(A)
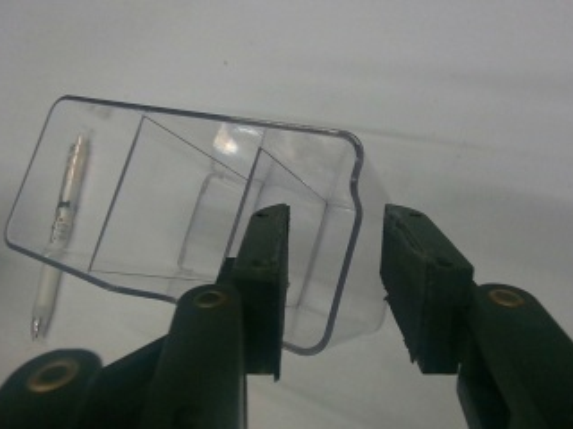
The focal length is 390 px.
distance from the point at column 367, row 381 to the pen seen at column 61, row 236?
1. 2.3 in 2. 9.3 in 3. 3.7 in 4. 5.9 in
2
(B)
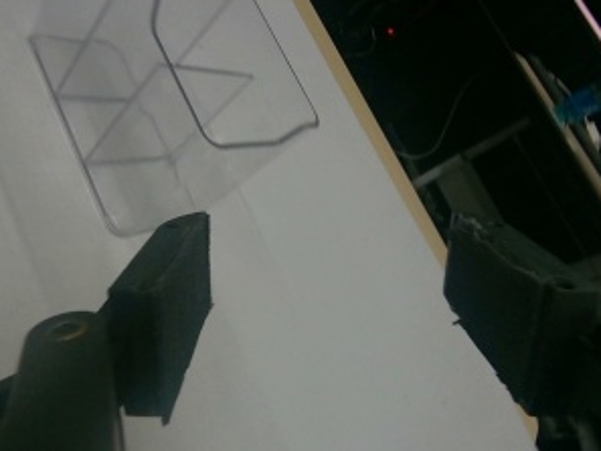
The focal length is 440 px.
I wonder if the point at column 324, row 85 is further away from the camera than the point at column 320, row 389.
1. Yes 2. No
1
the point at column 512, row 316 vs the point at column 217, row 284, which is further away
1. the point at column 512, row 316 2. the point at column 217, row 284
2
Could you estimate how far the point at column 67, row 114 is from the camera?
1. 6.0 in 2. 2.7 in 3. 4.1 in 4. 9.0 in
4
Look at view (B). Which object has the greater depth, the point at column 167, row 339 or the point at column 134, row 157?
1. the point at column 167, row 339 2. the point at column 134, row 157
2
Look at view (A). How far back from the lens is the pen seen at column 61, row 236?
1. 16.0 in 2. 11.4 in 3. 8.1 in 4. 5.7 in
2
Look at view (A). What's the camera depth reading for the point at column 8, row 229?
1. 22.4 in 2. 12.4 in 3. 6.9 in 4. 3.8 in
2
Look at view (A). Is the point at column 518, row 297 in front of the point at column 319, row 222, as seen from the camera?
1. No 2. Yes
2
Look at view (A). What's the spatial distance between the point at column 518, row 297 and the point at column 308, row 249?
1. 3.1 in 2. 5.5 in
2
